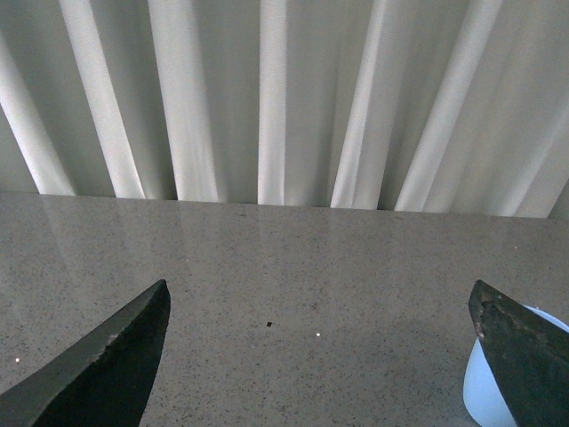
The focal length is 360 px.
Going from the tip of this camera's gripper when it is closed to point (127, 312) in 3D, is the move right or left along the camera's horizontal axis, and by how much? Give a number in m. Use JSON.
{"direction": "left", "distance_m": 0.045}

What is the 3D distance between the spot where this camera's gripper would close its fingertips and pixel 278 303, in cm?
35.4

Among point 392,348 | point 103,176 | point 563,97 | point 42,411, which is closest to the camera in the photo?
point 42,411

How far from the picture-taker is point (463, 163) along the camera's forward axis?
596mm

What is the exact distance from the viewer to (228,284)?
472mm

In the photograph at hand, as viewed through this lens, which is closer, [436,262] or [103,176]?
[436,262]

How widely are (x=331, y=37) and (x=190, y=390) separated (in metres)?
0.494

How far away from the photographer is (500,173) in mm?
621

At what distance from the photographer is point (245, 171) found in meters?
0.649

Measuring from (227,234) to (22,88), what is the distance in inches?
15.51

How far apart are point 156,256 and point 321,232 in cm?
25.8

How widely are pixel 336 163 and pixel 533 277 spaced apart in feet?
1.134

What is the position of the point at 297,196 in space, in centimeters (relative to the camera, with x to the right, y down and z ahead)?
(2.4, -4.1, 64.6)

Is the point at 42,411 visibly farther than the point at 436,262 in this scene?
No

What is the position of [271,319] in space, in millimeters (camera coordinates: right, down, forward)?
(-15, 120, 423)

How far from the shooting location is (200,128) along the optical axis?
0.570 meters

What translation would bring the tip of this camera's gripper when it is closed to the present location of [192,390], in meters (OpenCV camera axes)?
(-0.099, 0.147, 0.243)

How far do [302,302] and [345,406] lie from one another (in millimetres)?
139

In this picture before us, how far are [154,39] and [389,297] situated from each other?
483 millimetres

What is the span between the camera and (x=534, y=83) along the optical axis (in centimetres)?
52.4

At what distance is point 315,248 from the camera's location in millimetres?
545

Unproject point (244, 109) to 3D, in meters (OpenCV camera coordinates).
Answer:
(-0.066, -0.180, 0.585)

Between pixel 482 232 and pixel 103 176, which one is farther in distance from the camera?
pixel 103 176

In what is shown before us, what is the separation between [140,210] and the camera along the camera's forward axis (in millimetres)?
623

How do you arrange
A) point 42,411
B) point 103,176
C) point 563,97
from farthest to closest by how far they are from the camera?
point 103,176
point 563,97
point 42,411

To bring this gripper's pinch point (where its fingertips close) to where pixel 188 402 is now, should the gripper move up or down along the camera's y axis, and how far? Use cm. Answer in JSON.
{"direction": "down", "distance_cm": 15.3}

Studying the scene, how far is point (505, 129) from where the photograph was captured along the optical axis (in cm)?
57.3
